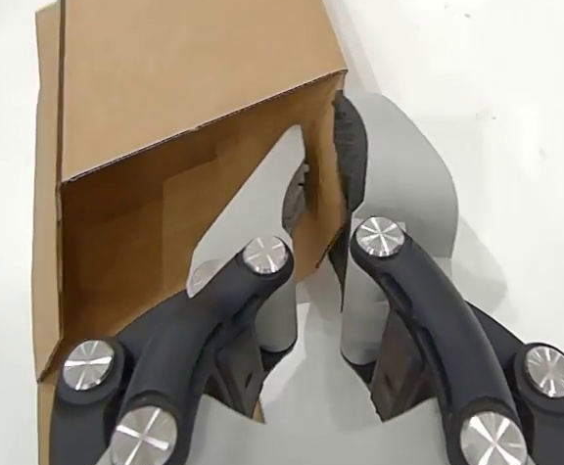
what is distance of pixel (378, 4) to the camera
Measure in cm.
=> 16.2 cm
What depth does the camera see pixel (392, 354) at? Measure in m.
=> 0.088 m
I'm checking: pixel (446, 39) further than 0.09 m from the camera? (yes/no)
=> yes
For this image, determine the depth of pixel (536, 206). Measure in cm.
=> 12.6 cm
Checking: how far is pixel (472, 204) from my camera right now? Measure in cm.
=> 13.4 cm
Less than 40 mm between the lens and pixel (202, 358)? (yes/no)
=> no
